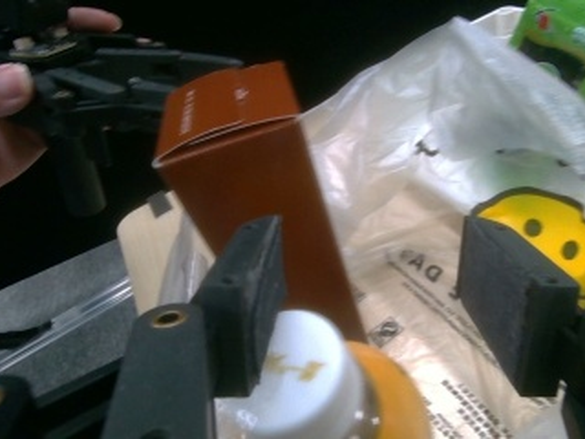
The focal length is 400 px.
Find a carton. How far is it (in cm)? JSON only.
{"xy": [233, 163], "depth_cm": 12.7}
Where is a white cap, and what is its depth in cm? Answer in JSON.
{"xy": [306, 401], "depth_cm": 8.5}
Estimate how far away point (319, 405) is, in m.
0.09
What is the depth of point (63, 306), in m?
1.26
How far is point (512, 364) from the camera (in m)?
0.08
